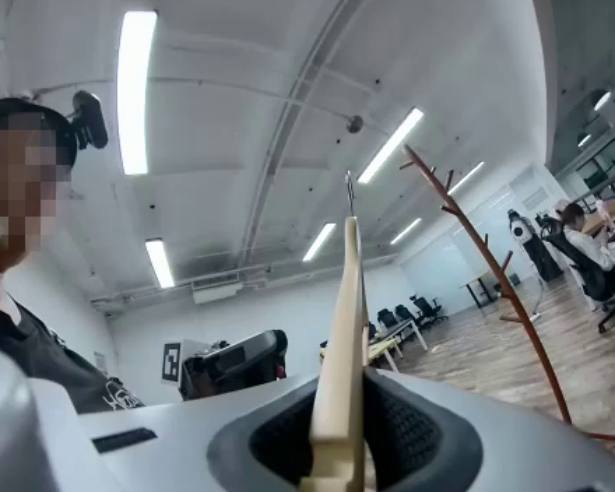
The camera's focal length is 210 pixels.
Input: Depth of the coat rack at 501,280 from the viewer in m? Answer in JSON.
Output: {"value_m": 0.56}
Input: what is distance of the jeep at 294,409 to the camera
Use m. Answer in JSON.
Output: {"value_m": null}
Input: Looking at this photo, is point 387,283 or point 407,178 farther from where the picture was taken? Answer in JSON.
Output: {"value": "point 387,283"}
